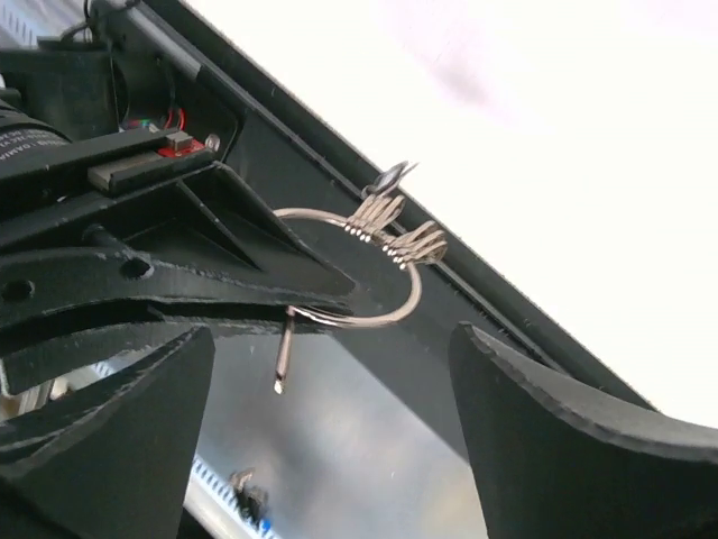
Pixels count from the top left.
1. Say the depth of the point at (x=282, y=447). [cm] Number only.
58.2
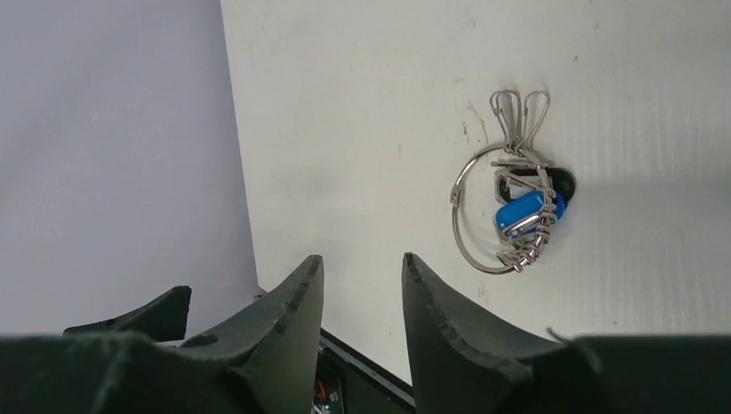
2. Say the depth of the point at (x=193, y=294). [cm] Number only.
79.2
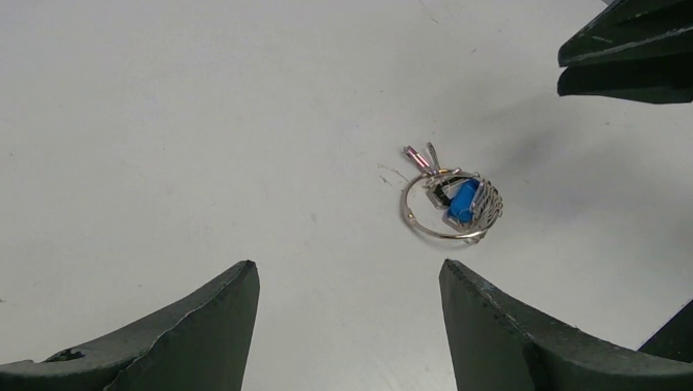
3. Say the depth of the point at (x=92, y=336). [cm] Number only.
29.8
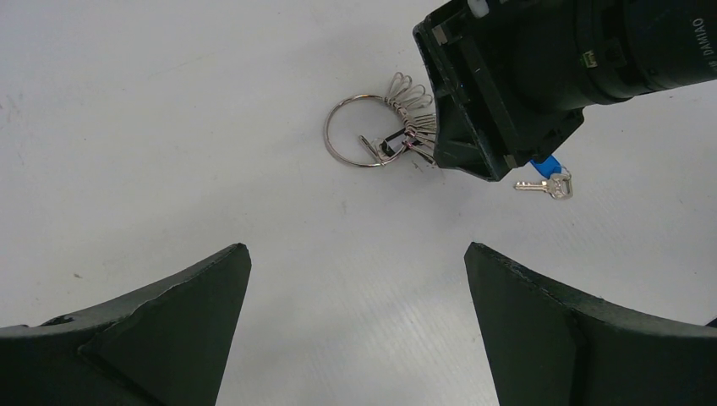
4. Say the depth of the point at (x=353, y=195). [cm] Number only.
32.9
